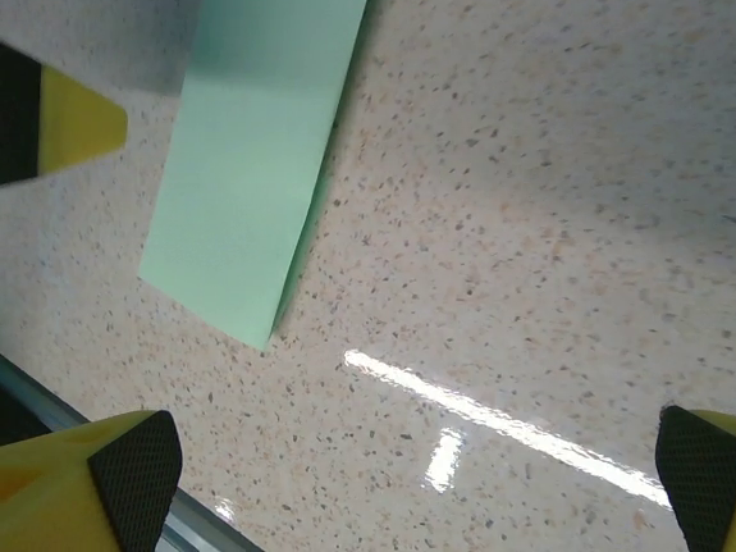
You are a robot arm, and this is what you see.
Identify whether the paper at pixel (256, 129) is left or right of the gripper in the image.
left
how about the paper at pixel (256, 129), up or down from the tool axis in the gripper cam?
up
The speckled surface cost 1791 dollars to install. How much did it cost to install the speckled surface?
It cost 1791 dollars to install.
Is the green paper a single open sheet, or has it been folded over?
It looks folded over, with another layer showing beneath its edge.
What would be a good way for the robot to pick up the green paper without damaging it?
Pinch it gently by a raised edge and lift slowly so it doesn't crease or tear.
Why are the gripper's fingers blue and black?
They aren't blue and black; the gripper's fingers are yellow and black.
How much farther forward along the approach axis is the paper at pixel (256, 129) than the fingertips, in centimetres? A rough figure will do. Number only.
19
